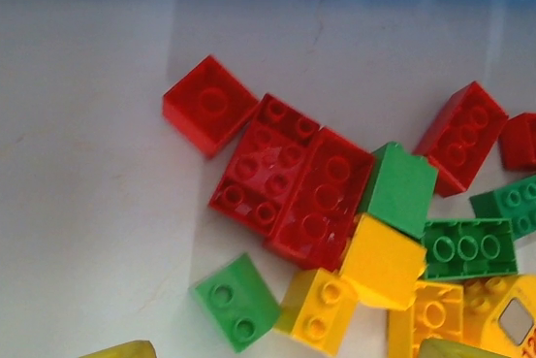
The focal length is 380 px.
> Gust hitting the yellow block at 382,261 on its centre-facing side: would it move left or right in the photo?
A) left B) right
B) right
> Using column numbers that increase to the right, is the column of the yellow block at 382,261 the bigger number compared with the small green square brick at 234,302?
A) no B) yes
B) yes
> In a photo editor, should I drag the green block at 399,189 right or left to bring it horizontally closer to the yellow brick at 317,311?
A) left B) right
A) left
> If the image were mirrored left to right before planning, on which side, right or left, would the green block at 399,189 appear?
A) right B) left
B) left
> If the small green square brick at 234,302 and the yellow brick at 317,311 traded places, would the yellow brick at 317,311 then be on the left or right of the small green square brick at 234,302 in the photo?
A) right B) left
B) left
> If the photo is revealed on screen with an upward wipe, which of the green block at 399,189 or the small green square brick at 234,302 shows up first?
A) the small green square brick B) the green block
A) the small green square brick
